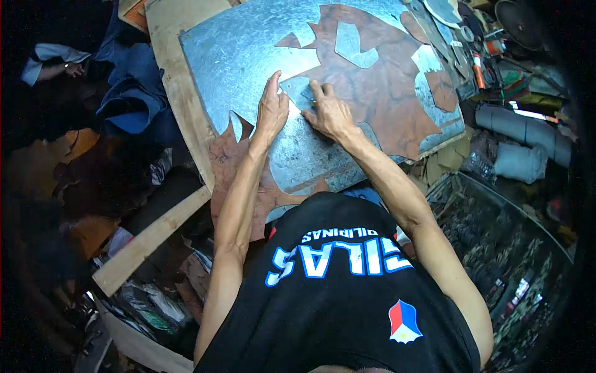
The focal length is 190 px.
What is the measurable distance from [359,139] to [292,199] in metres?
0.226

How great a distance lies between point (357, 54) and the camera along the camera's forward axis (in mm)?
400

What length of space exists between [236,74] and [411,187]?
47.6 centimetres

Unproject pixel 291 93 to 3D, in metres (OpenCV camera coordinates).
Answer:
(-0.002, -0.229, 0.430)

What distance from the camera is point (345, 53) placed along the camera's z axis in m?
0.399

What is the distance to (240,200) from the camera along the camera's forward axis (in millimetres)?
336

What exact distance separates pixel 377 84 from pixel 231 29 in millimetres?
433

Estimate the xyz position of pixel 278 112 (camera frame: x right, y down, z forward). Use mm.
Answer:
(-28, -146, 354)

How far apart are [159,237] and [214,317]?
0.544 feet

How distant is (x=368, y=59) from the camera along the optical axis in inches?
15.93

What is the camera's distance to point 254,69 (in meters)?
0.412

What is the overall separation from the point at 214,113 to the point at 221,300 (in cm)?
41.9

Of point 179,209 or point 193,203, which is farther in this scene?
point 193,203

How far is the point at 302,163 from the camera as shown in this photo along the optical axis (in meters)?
0.475

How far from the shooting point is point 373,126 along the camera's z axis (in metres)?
0.451

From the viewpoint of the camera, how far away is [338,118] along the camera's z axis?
14.11 inches

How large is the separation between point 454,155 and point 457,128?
1210 mm

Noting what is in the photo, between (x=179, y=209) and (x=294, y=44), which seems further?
(x=294, y=44)

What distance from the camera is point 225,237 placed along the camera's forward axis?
316 millimetres

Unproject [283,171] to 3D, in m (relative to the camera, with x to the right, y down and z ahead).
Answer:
(-0.022, -0.040, 0.478)
